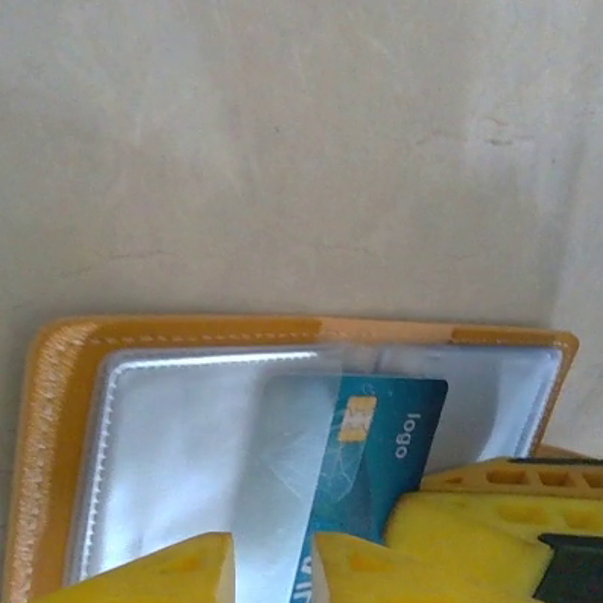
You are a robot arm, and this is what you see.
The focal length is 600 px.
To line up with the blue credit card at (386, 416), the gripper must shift right.
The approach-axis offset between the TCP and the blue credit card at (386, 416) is 4.7 centimetres.
